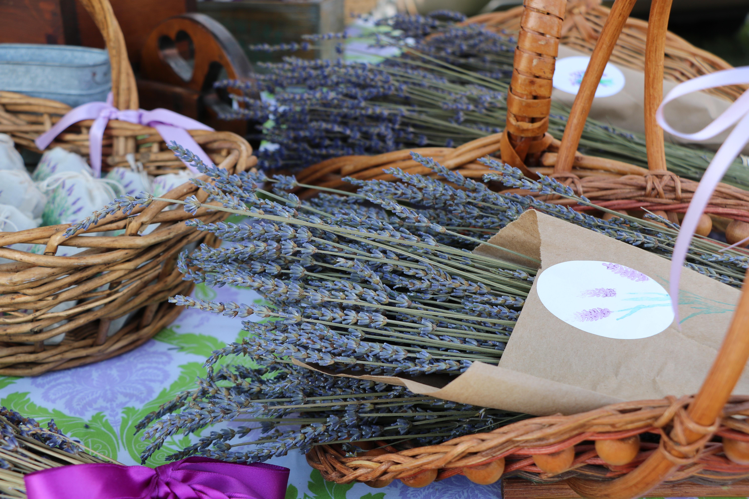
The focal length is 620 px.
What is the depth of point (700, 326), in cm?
26.8
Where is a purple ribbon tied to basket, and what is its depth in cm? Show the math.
Location: (135, 116)
Opposite edges: (40, 135), (212, 131)
Span in the image = sqrt((212 - 40)^2 + (135 - 131)^2) = 172 px
True span ≈ 12.5 cm
Depth = focal length * true span / span in the image = 620 * 12.5 / 172 = 45.1 cm
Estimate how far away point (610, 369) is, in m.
0.259
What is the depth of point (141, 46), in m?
0.614
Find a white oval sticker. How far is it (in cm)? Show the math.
Location: (606, 299)
Opposite edges: (538, 281), (672, 316)
Span in the image = sqrt((672 - 538)^2 + (316 - 281)^2) = 138 px
True span ≈ 6.3 cm
Depth = focal length * true span / span in the image = 620 * 6.3 / 138 = 28.3 cm
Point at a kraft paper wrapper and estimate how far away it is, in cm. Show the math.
Location: (575, 352)
Opposite edges: (298, 363), (732, 311)
Span in the image = sqrt((732 - 298)^2 + (363 - 311)^2) = 437 px
True span ≈ 18.6 cm
Depth = focal length * true span / span in the image = 620 * 18.6 / 437 = 26.4 cm
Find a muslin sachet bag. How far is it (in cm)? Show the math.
Location: (75, 200)
Opposite edges: (42, 225), (108, 179)
Span in the image = sqrt((108 - 42)^2 + (225 - 179)^2) = 80 px
True span ≈ 5.3 cm
Depth = focal length * true span / span in the image = 620 * 5.3 / 80 = 41.1 cm
